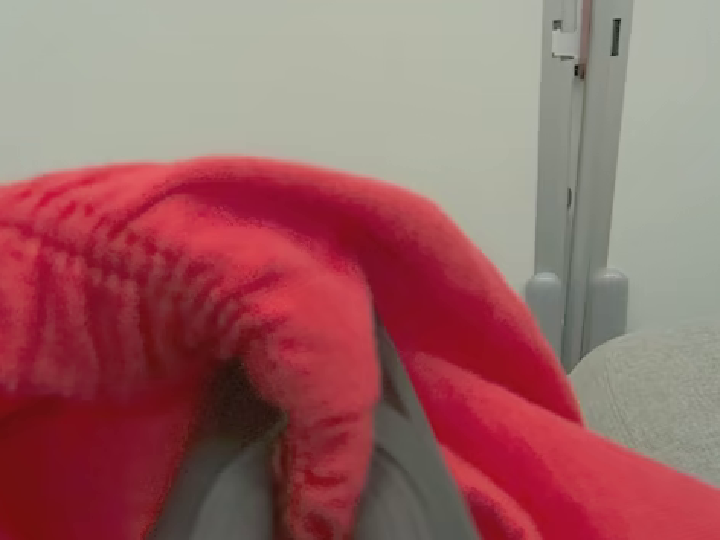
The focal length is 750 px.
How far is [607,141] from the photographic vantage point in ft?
2.508

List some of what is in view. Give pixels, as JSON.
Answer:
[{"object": "shorts", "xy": [106, 347]}]

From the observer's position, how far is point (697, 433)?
1.349 ft

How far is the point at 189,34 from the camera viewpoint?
71.7 centimetres

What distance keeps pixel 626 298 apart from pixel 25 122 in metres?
0.661

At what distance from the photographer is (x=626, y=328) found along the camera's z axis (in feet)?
2.756

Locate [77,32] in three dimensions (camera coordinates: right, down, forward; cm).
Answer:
(-28.2, -23.7, 71.3)

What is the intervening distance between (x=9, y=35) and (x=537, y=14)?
51.9cm

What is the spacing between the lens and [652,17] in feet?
2.342

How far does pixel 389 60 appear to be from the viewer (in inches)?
28.82

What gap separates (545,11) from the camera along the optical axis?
2.352 feet

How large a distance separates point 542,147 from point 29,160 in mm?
532

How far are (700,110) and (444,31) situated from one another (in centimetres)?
26.0

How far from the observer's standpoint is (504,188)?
2.583 feet

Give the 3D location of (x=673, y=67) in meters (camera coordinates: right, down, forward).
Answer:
(0.296, -0.192, 0.733)
